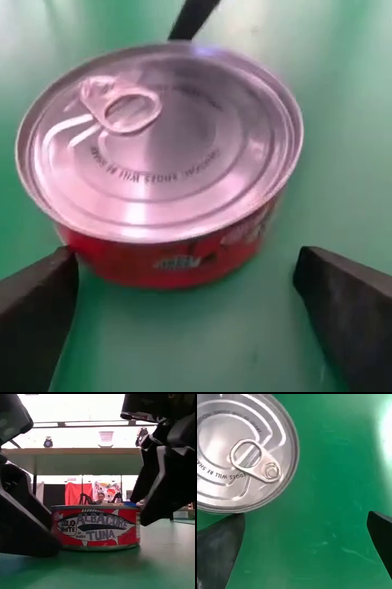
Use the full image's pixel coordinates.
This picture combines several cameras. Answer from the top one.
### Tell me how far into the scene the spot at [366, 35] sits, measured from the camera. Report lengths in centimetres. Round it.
Close to 17 centimetres.

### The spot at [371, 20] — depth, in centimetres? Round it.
Roughly 18 centimetres.

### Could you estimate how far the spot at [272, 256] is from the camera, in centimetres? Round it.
Roughly 11 centimetres.

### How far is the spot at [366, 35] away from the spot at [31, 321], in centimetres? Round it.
That's roughly 18 centimetres.

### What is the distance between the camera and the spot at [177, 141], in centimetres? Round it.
The camera is 10 centimetres from the spot at [177, 141].

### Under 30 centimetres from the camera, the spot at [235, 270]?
yes

